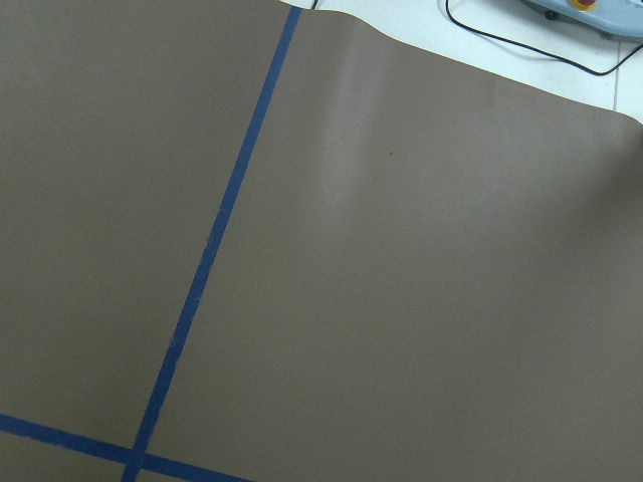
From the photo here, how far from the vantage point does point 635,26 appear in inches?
23.43

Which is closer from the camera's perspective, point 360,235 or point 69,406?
point 69,406

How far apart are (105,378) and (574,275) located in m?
0.383

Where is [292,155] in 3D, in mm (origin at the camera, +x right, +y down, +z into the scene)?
(-25, -75, 393)

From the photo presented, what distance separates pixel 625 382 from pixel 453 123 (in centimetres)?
26.4

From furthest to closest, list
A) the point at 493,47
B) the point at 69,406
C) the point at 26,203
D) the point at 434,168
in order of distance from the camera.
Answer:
the point at 493,47 → the point at 434,168 → the point at 26,203 → the point at 69,406

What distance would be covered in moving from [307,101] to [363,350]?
21.7 cm

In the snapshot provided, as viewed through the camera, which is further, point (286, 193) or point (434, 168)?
point (434, 168)

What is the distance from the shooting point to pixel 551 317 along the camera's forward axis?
390 mm

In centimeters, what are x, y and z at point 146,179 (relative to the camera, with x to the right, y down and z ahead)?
(-13.8, -5.1, 36.8)

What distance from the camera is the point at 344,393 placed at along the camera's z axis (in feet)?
1.142

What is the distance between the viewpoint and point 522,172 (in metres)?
0.425

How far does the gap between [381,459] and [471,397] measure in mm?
85

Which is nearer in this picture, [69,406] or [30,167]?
[69,406]

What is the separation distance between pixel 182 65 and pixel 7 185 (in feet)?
0.547

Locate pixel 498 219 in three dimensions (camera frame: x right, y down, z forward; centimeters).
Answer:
(15.4, -2.1, 40.8)

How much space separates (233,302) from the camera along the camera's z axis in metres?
0.353

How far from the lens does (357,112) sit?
0.414 metres

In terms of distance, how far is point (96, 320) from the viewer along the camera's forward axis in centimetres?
33.5

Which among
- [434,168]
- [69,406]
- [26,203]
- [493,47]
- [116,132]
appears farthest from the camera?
[493,47]

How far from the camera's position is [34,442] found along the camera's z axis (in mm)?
309

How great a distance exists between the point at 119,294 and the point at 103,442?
10.1cm

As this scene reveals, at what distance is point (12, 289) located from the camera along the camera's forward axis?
1.086 feet
